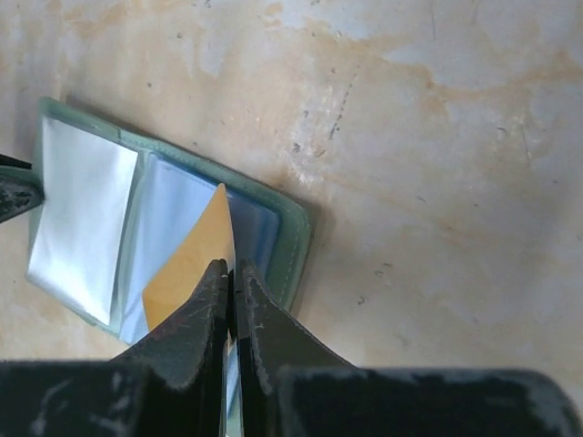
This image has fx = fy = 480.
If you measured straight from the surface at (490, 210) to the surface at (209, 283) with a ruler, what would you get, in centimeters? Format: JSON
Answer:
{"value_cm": 7.8}
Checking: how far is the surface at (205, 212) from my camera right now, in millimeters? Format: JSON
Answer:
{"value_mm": 168}
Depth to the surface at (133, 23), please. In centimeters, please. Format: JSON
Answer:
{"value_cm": 20.0}
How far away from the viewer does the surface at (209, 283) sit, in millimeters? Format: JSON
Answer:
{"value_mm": 118}
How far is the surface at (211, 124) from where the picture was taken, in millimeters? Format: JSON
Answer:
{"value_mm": 185}
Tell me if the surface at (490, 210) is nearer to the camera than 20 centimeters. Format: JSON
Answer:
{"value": true}
